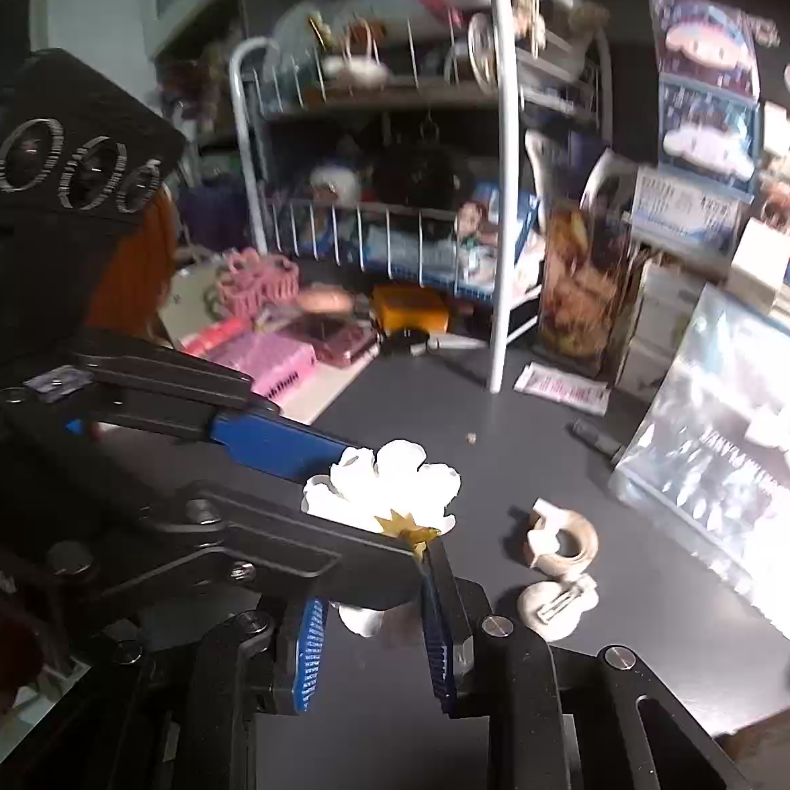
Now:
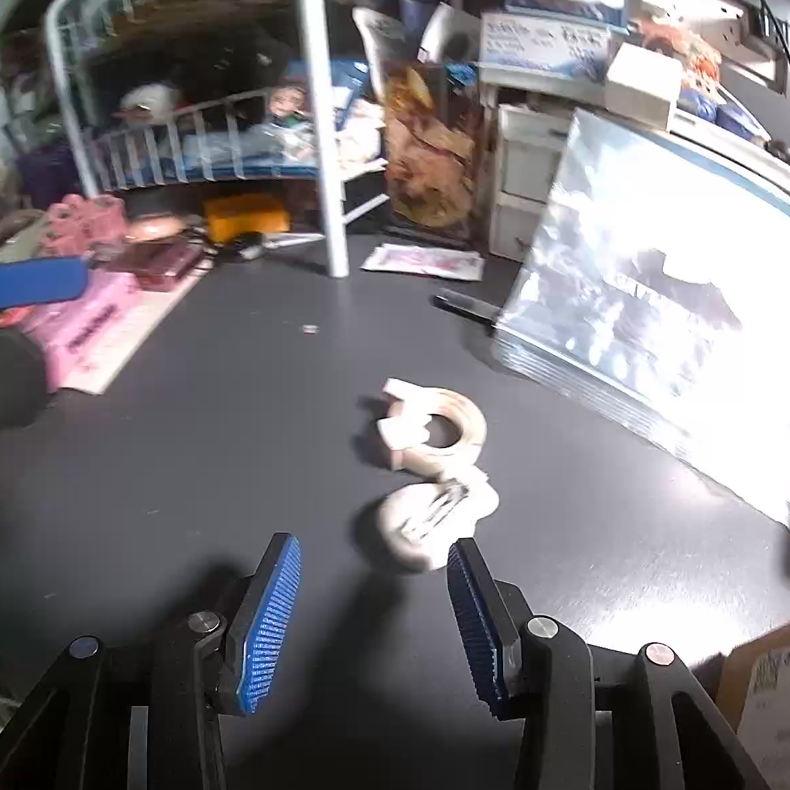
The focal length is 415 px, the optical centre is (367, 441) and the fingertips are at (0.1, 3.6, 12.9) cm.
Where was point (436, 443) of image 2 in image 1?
[563, 553]
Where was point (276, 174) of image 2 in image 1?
[454, 291]
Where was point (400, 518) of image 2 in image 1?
[536, 604]
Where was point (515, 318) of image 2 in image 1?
[631, 460]
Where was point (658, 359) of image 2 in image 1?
[729, 506]
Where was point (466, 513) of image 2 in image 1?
[578, 606]
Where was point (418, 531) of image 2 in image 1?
[547, 614]
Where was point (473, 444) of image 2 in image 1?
[587, 557]
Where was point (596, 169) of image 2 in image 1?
[712, 342]
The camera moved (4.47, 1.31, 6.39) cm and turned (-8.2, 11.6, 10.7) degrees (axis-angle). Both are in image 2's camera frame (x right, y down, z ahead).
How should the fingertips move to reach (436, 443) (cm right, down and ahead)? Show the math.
Same point in image 1: (563, 553)
Lens distortion: too large to triangulate
Depth by eye ≈ 18.2 cm
Right of the camera = (x - centre x) × depth / focal length = (436 - 367) × 18.2 / 415 = 3.0 cm
Down from the camera = (y - centre y) × depth / focal length = (443 - 441) × 18.2 / 415 = 0.1 cm
Offset = (right, down, depth) - fingertips = (3.0, 0.1, 18.2) - (0.1, 3.6, 12.9) = (2.9, -3.5, 5.3) cm
Between the fingers? no
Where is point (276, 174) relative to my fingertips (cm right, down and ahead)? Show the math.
Same point in image 1: (454, 291)
Lens distortion: too large to triangulate
Depth by eye ≈ 24.9 cm
Right of the camera ≈ -6.6 cm
Down from the camera ≈ -19.2 cm
Offset = (right, down, depth) - fingertips = (-6.6, -19.2, 24.9) - (0.1, 3.6, 12.9) = (-6.7, -22.8, 12.0) cm
Between the fingers? no
